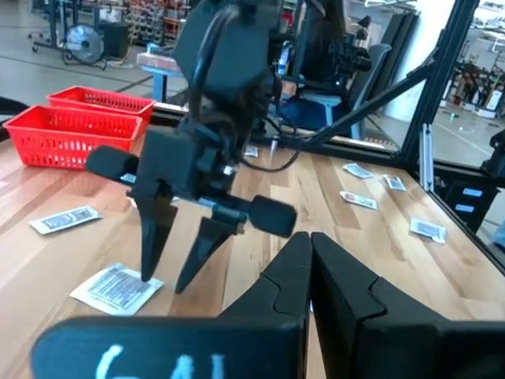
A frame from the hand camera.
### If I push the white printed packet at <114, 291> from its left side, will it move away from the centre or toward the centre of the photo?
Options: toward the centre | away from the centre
toward the centre

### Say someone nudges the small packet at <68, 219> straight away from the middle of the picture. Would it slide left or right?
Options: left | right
left

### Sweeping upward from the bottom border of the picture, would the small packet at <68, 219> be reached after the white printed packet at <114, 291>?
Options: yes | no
yes

